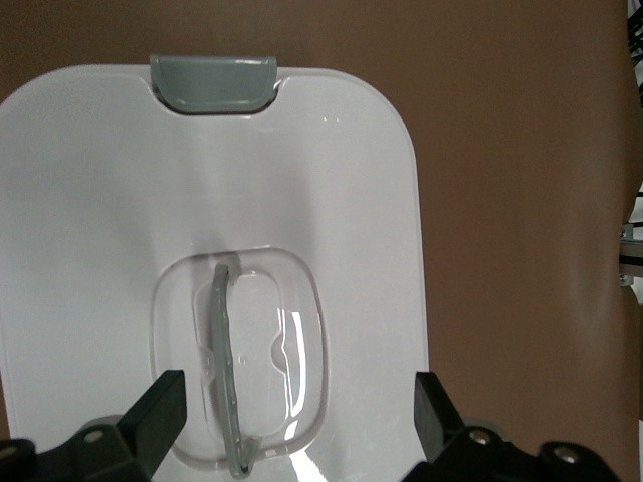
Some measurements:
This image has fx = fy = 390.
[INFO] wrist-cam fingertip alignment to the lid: left by 9 cm, up by 8 cm
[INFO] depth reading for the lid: 20 cm
